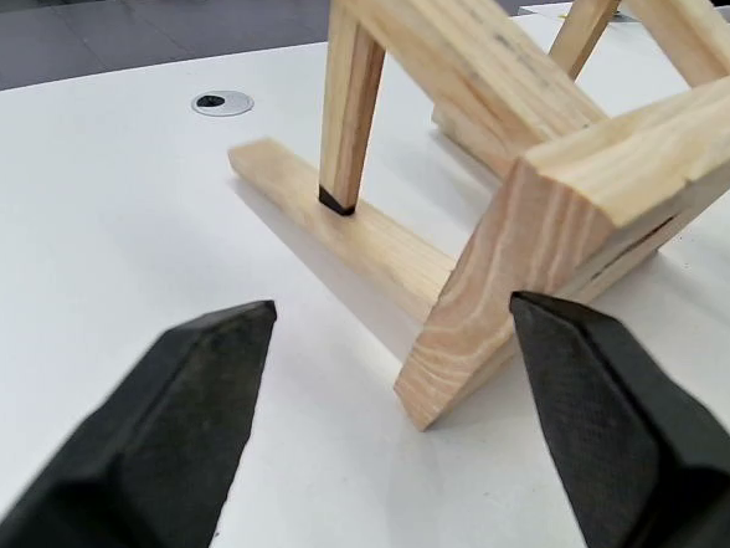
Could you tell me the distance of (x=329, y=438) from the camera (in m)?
0.173

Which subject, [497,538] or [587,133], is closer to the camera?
[587,133]

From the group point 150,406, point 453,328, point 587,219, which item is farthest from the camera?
point 453,328

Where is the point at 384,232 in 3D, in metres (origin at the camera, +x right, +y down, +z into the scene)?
(0.013, -0.028, 0.257)

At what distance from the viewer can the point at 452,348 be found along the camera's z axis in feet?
0.455

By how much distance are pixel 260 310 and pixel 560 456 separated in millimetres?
73

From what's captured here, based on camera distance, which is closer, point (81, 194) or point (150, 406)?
point (150, 406)

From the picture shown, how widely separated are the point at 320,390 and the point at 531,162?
5.78 inches

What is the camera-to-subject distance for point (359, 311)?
0.231 metres

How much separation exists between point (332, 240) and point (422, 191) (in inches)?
4.44

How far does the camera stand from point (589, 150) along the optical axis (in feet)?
0.288

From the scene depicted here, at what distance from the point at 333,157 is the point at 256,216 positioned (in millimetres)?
85

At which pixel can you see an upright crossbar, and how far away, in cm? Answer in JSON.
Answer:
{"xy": [351, 113], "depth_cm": 21.6}

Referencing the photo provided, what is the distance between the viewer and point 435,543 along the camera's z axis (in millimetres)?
148

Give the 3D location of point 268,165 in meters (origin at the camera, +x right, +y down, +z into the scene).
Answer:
(-0.076, -0.085, 0.302)

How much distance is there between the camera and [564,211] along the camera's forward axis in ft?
0.278

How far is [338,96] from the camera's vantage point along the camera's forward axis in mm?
213

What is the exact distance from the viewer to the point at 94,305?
0.722 feet
